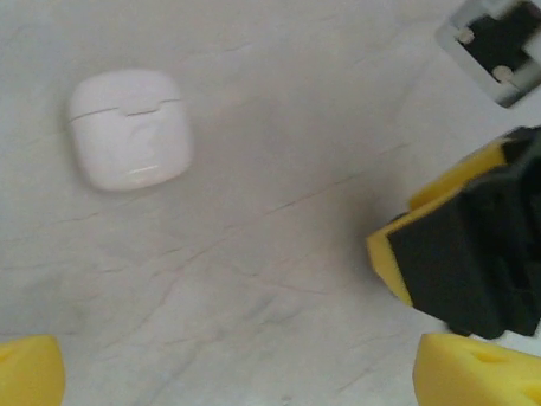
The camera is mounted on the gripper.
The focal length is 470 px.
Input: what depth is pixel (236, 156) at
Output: 21.7 cm.
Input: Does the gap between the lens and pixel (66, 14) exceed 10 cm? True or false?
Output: True.
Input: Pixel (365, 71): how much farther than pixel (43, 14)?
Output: 10.2 cm.
